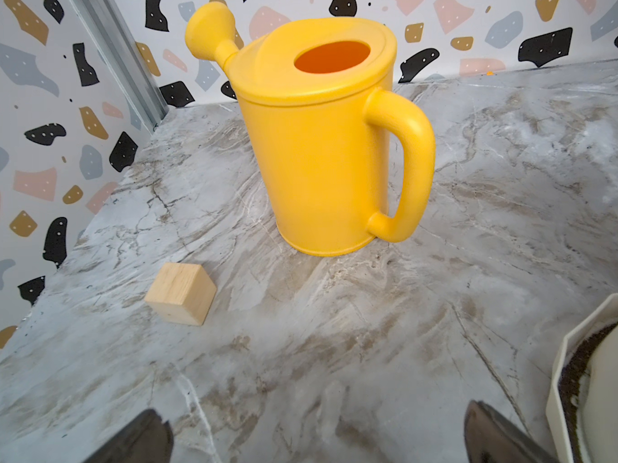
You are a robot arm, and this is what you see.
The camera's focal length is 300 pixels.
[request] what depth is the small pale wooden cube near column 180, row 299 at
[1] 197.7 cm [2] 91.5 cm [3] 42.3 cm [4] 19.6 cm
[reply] [4]
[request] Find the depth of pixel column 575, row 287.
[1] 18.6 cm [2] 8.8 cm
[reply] [1]
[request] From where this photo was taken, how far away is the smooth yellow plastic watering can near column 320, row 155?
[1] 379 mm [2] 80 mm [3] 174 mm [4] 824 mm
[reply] [3]
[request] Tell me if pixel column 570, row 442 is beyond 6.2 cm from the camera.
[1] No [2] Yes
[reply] [2]
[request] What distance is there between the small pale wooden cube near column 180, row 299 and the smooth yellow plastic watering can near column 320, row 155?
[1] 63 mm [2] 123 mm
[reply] [2]
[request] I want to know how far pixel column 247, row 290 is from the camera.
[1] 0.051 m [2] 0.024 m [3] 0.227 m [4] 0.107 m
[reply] [3]
